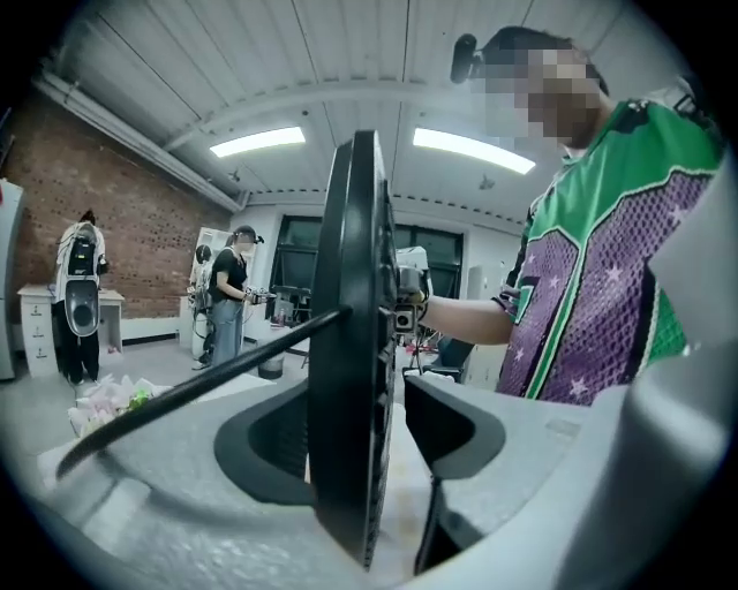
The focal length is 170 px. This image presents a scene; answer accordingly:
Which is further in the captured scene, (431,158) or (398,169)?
(398,169)

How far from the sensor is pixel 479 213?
2.672 meters

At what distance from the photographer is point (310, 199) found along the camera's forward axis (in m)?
2.814

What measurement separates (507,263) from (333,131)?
348.3 centimetres

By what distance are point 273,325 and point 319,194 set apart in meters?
2.507

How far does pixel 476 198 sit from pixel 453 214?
0.479 m

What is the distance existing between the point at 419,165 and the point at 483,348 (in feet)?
8.909

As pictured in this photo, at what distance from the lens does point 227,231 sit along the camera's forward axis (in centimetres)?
297.6

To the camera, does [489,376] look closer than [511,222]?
Yes

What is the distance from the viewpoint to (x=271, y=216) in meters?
2.957

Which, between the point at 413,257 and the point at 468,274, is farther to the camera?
the point at 468,274

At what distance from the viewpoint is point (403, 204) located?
2.762 meters

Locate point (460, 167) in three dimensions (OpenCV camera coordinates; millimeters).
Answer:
(1232, -1585, 1793)

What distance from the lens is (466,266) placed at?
9.219 feet

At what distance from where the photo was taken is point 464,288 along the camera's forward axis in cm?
280.8

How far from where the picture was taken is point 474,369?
2.217m

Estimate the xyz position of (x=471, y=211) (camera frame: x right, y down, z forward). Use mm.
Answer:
(1909, -1429, 2686)

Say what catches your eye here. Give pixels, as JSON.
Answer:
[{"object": "keyboard", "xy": [351, 345]}]
